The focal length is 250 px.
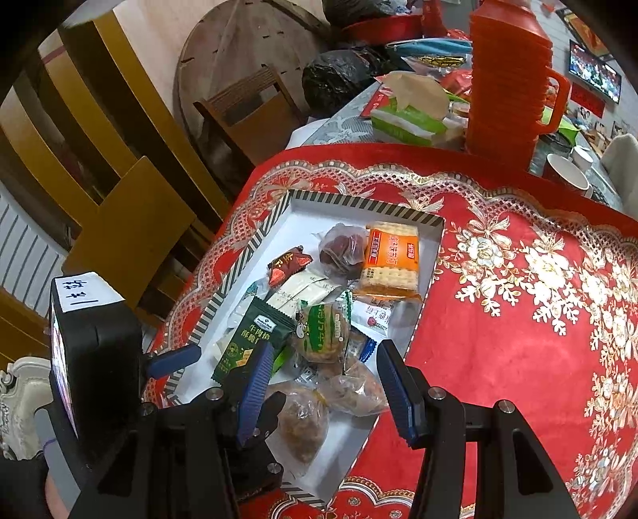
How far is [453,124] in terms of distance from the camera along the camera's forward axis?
1.004 ft

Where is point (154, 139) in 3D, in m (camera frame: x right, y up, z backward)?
(-0.494, 0.427, -0.510)

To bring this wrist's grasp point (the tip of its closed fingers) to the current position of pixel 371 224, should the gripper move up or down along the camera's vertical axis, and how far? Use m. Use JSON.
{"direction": "up", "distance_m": 0.110}

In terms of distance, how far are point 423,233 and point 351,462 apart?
0.888ft

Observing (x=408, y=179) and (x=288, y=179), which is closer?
(x=408, y=179)

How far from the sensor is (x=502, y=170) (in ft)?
0.859

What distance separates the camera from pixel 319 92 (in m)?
0.708

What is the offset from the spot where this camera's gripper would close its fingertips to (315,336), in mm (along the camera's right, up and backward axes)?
(-6, -7, -74)

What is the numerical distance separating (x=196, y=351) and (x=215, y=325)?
3.94 inches

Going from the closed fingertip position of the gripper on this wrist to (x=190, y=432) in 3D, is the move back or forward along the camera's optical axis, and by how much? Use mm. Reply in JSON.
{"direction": "back", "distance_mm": 73}

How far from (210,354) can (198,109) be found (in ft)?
2.273

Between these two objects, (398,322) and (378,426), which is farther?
(398,322)

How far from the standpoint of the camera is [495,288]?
0.236 meters

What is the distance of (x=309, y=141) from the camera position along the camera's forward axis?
1.607ft

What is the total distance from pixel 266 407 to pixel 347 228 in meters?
0.196

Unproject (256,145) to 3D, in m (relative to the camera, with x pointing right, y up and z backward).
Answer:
(-0.218, 0.469, -0.716)

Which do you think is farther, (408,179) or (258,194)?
(258,194)

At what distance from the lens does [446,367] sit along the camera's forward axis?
21.4 centimetres

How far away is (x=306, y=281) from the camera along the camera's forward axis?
0.257 metres

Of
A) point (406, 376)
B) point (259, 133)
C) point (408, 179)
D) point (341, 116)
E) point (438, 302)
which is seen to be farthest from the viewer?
point (259, 133)

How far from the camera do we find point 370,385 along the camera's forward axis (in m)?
0.181

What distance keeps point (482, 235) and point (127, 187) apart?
2.560ft

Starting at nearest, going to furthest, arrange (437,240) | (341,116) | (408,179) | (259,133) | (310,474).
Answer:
1. (310,474)
2. (437,240)
3. (408,179)
4. (341,116)
5. (259,133)

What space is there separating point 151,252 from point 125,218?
13.4 centimetres

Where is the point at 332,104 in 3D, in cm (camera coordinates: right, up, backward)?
(4.4, 66.9, -74.0)

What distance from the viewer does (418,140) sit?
32.6 cm

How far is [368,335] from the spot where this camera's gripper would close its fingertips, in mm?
89
